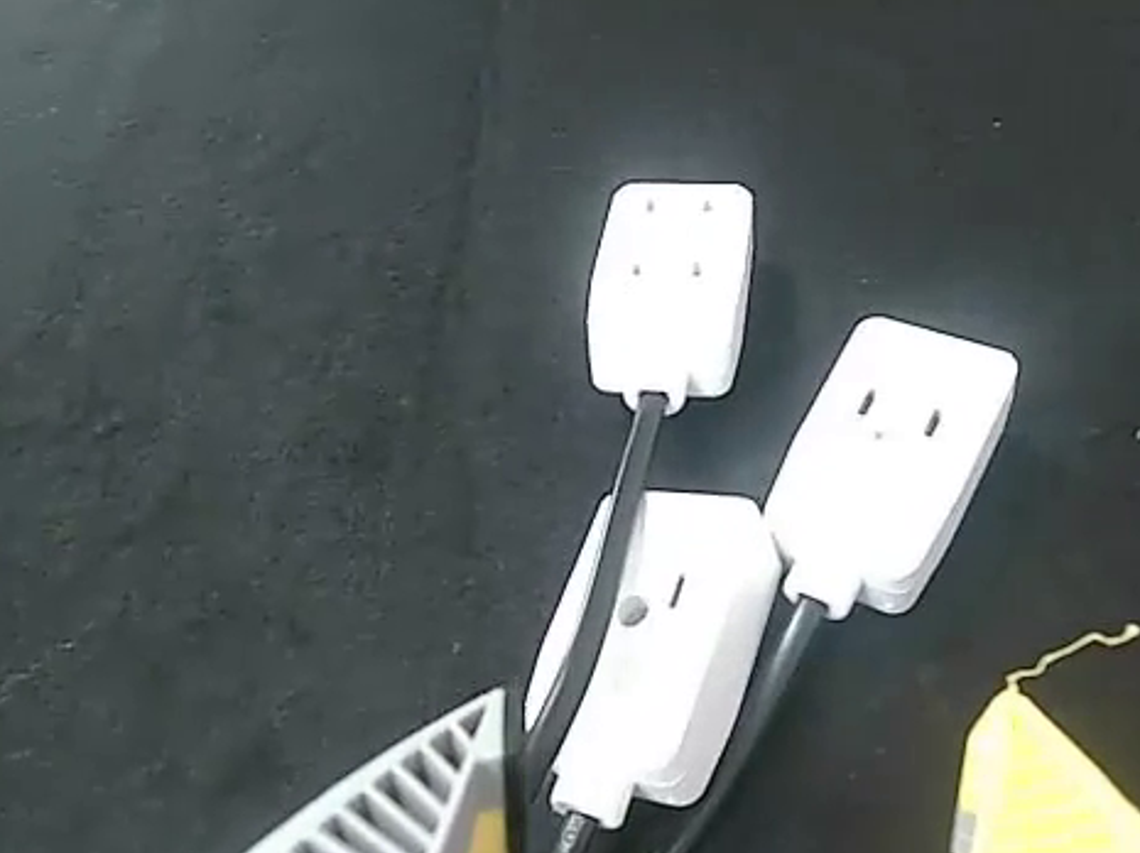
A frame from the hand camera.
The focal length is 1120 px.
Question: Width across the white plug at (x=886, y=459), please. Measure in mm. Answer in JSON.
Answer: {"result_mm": 30}

